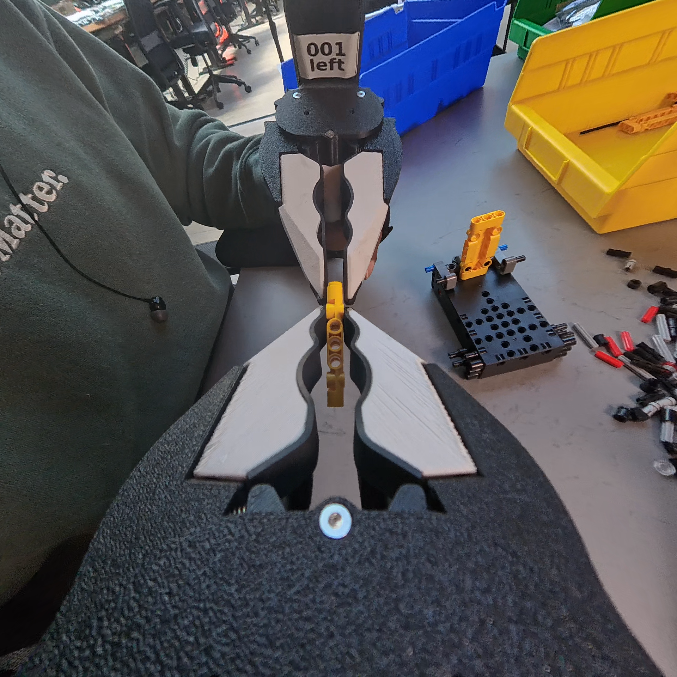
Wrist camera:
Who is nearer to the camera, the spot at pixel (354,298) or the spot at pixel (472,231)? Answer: spot at pixel (354,298)
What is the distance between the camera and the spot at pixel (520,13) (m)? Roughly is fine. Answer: 0.48
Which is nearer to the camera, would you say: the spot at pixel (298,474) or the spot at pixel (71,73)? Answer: spot at pixel (298,474)
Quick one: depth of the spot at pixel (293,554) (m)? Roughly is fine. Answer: 0.05
